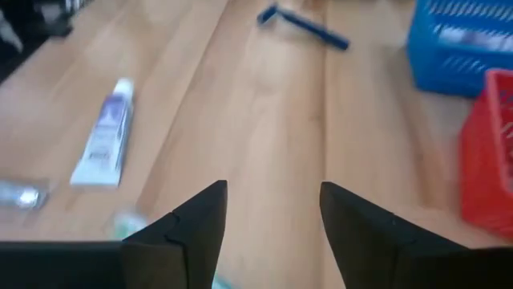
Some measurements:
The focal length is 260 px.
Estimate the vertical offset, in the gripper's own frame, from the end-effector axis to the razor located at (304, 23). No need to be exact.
The gripper's vertical error to the razor located at (304, 23), expressed in its own frame, is 3 in up.
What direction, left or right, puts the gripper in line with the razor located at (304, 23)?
Relative to the end effector, the razor located at (304, 23) falls on the right.
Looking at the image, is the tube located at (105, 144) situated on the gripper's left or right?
To reach the tube located at (105, 144), the hand has to go left.
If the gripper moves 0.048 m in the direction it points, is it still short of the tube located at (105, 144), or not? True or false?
true
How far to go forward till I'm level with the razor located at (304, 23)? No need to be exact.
Ignoring sideways offset, the razor located at (304, 23) is ahead of the fingertips along the approach axis by 10 in.
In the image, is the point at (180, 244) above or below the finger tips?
In the image, the point at (180, 244) is below the finger tips.
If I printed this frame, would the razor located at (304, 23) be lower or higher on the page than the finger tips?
In the frame, the razor located at (304, 23) appears higher than the finger tips.
